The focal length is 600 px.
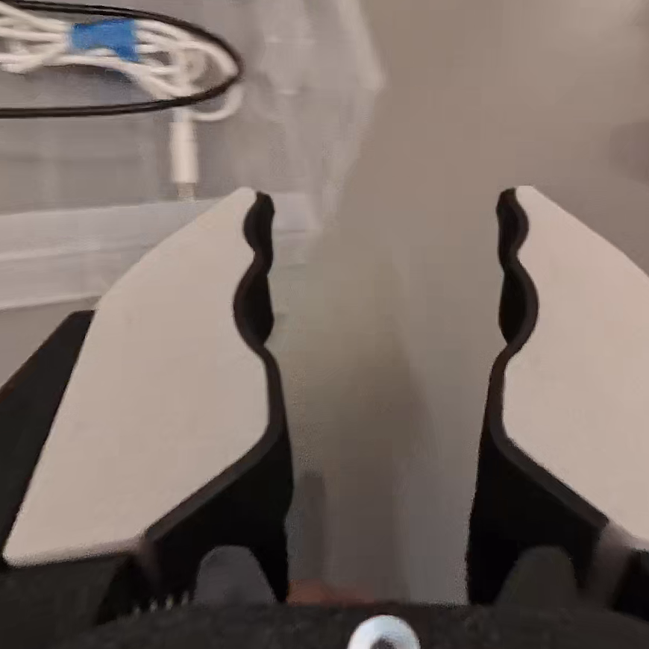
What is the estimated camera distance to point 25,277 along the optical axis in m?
0.186

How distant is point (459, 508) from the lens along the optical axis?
225 mm

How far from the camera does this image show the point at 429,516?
0.222 meters

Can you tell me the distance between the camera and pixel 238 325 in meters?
0.092

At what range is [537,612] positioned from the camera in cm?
5.4

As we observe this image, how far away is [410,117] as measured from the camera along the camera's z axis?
10.89 inches

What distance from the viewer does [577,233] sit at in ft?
0.337
